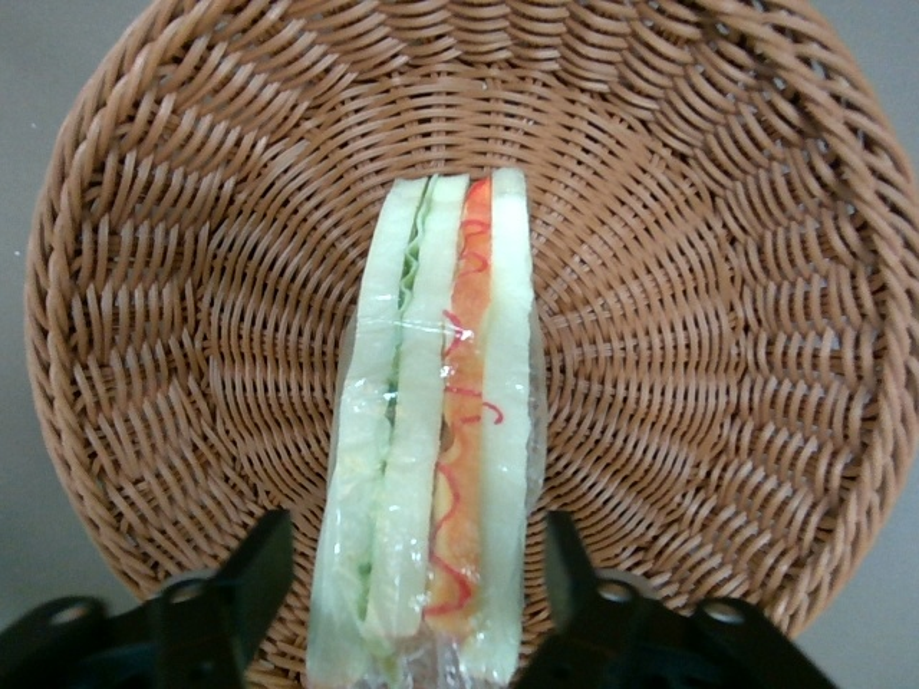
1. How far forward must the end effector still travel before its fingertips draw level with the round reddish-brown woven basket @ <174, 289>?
6.3 cm.
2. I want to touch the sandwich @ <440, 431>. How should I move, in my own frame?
0.6 cm to the right, 3.6 cm up, 1.8 cm back.
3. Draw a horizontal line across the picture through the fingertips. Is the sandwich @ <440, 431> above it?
Yes.
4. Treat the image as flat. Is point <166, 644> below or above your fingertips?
Below.
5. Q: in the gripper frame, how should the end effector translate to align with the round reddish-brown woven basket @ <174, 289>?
9.9 cm to the left, 6.7 cm up.
